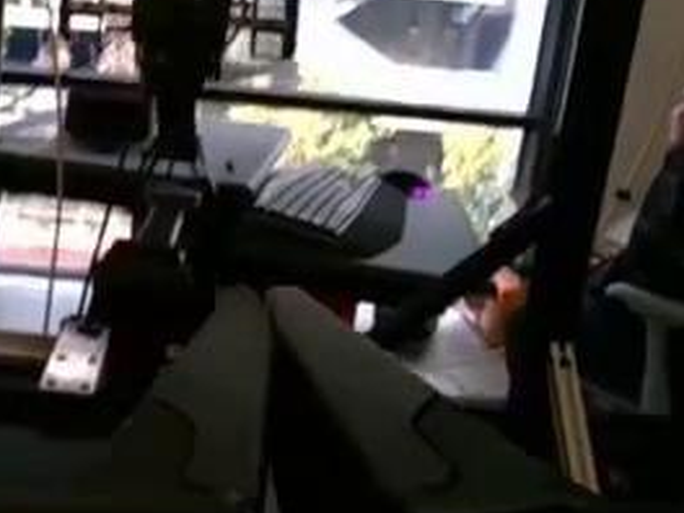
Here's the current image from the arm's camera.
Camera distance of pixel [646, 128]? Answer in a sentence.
Pixel [646, 128] lies at roughly 3303 mm from the camera.
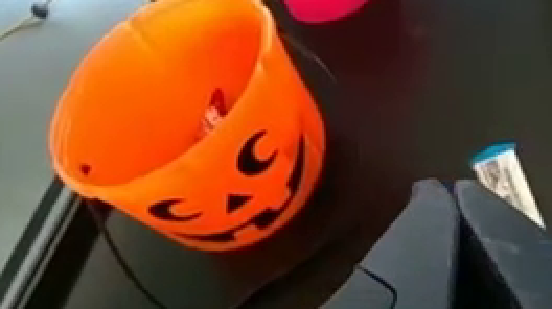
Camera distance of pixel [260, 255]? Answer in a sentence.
Pixel [260, 255] lies at roughly 518 mm from the camera.
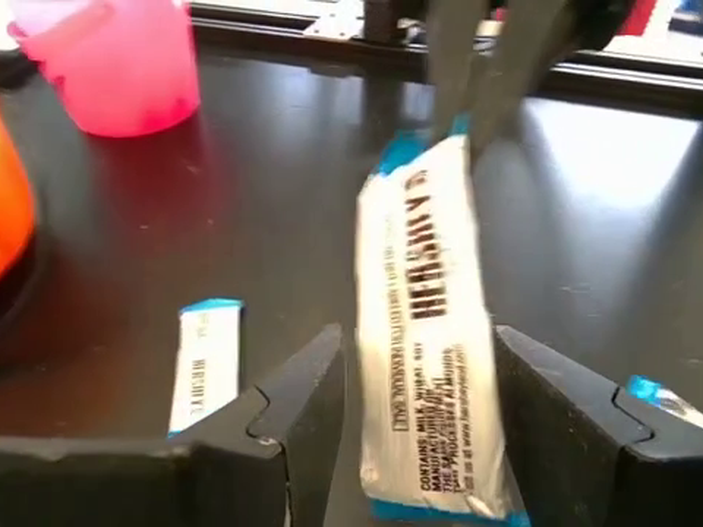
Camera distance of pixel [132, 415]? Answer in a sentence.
Pixel [132, 415] lies at roughly 236 mm from the camera.
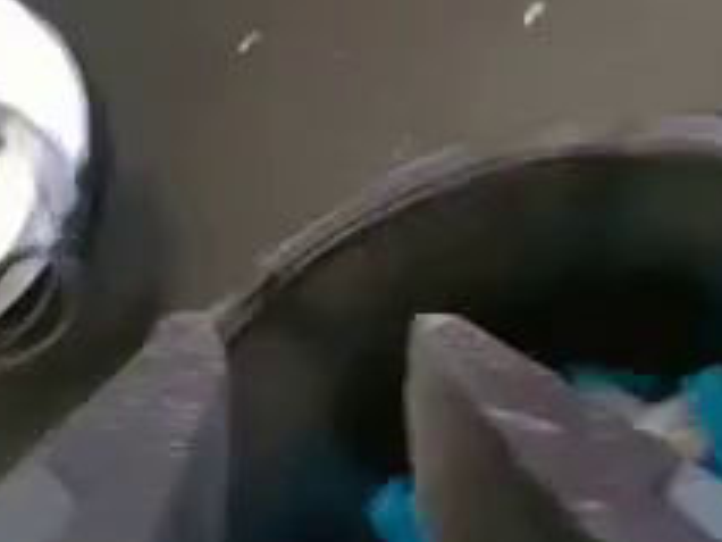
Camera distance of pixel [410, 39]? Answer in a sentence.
Pixel [410, 39] lies at roughly 333 mm from the camera.
